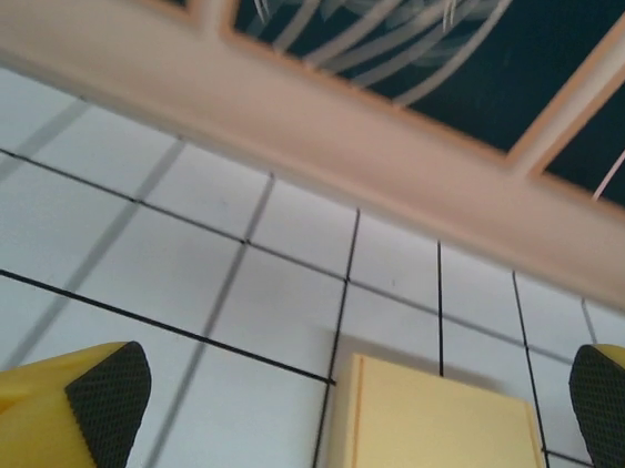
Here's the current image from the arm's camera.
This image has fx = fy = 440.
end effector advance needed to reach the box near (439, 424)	13.6cm
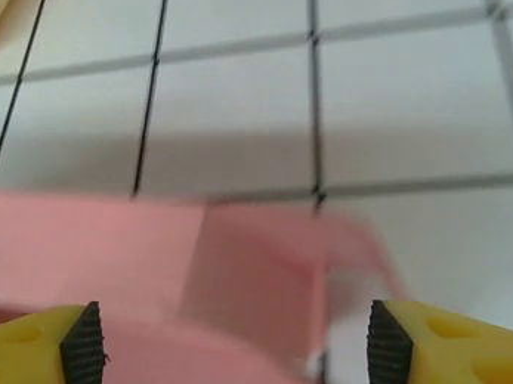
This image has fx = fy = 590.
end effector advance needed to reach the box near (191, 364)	11.8cm
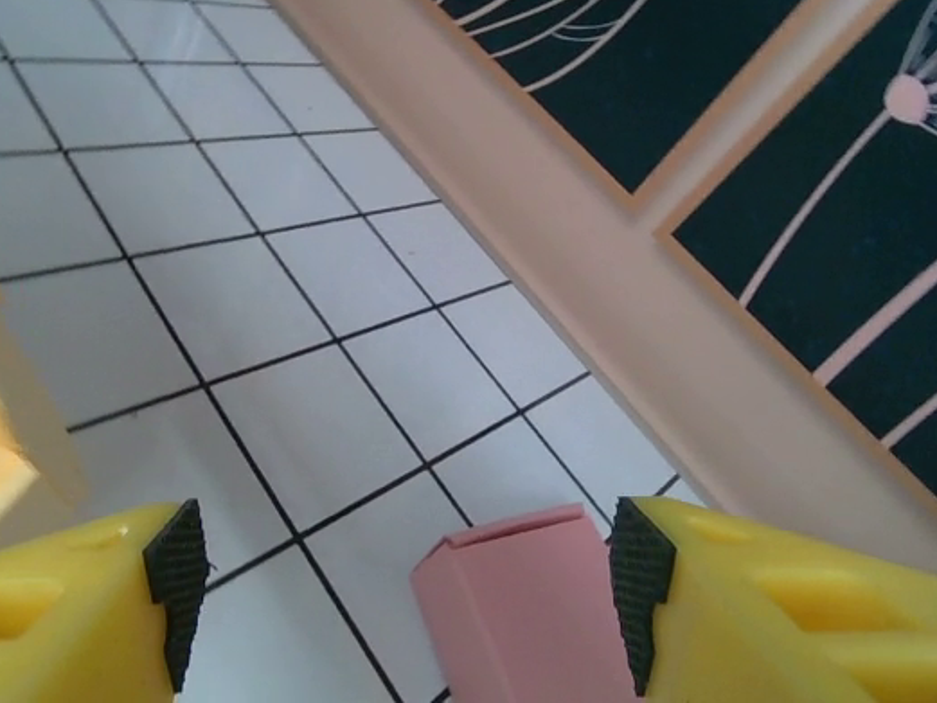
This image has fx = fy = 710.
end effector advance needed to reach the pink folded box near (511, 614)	16.3cm
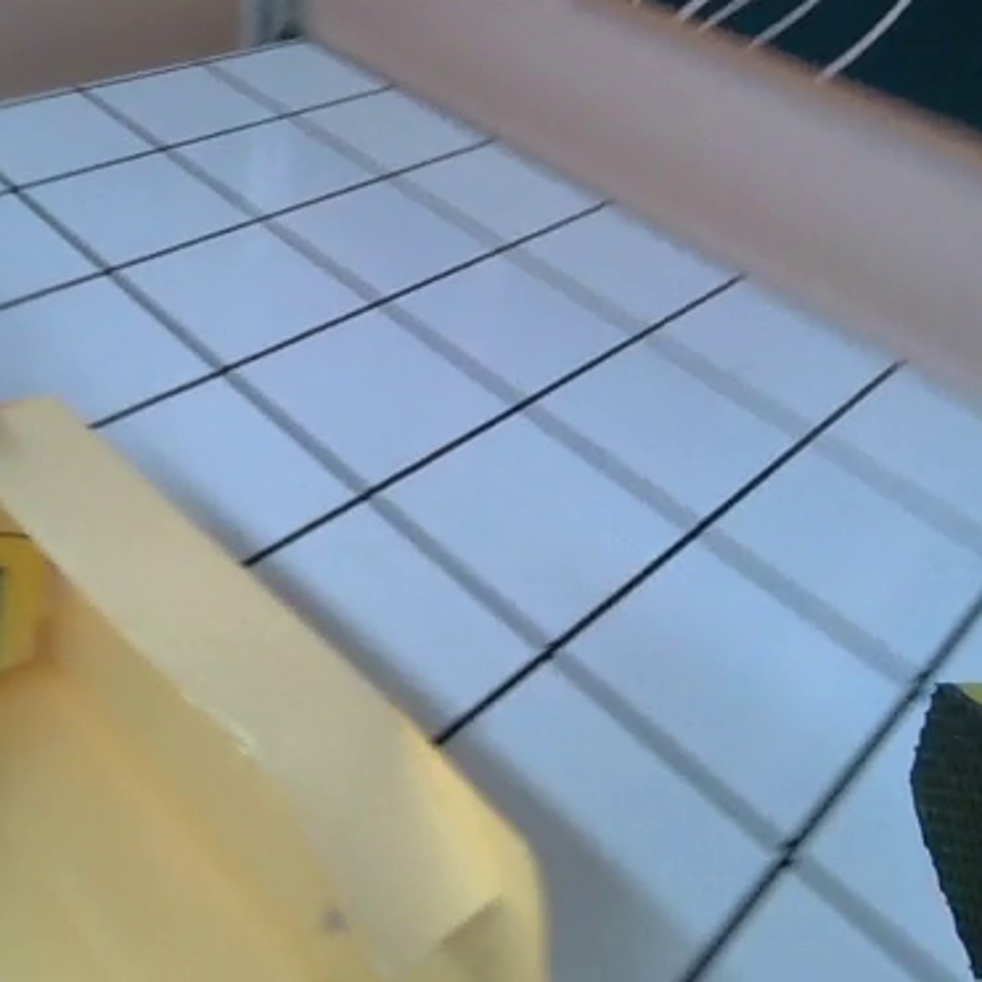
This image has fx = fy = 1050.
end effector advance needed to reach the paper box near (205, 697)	9.7cm
